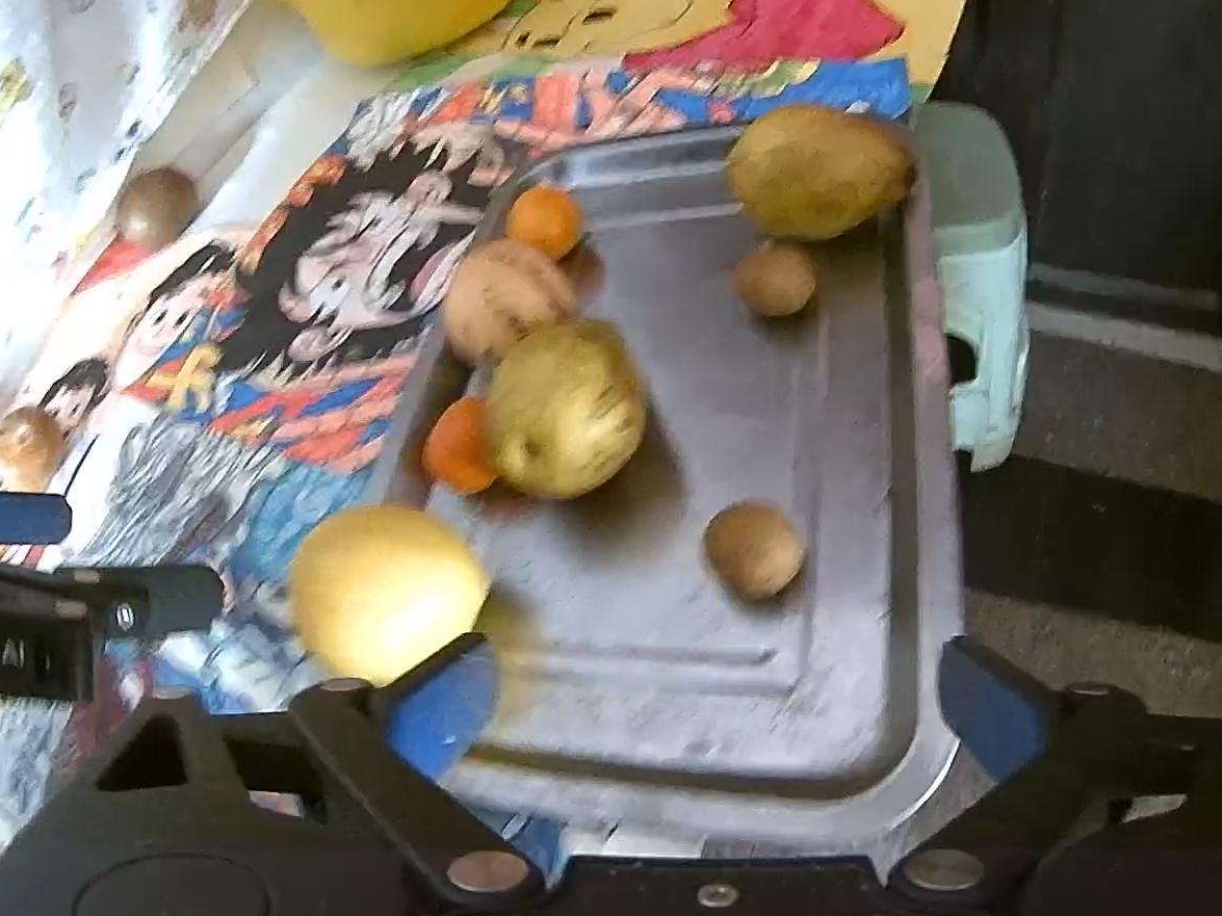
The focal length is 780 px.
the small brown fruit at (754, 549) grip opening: 2.7 centimetres
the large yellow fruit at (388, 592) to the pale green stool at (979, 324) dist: 68.6 centimetres
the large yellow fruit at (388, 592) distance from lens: 20.6 centimetres
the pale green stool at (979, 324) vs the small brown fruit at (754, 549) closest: the small brown fruit
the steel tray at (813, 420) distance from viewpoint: 26.1 centimetres
